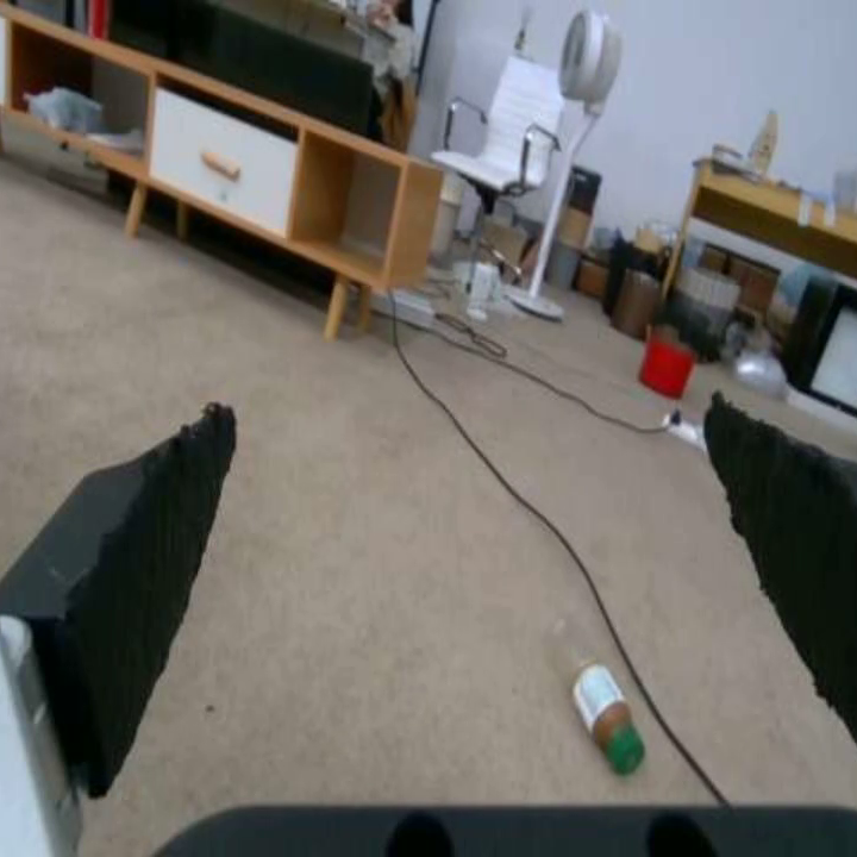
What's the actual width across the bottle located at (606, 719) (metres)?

I'd say 0.049 metres.

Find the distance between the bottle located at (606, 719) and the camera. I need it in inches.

Close to 24.0 inches.

